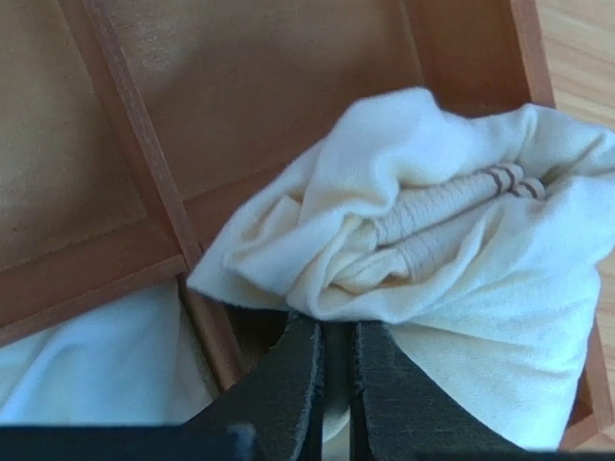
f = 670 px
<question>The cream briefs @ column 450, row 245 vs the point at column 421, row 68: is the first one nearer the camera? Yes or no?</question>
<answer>yes</answer>
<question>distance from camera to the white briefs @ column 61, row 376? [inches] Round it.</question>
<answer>5 in</answer>
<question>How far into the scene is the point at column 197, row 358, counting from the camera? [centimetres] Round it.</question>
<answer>15 cm</answer>
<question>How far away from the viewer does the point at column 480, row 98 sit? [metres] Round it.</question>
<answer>0.17 m</answer>
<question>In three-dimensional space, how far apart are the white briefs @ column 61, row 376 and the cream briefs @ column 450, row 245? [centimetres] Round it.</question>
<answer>8 cm</answer>
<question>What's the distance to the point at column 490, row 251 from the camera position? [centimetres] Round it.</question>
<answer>12 cm</answer>
